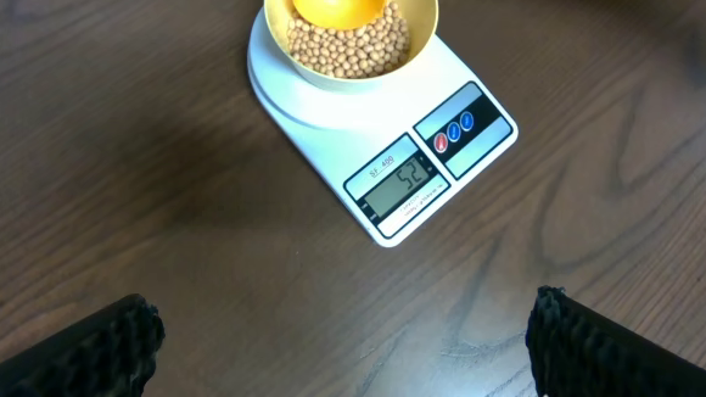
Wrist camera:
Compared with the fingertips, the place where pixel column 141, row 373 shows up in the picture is lower.
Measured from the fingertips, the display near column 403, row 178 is 8.6 inches away.
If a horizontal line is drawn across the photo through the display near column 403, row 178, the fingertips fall below it.
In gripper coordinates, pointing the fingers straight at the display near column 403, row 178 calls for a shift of 1.7 inches to the right and 2.5 inches down.
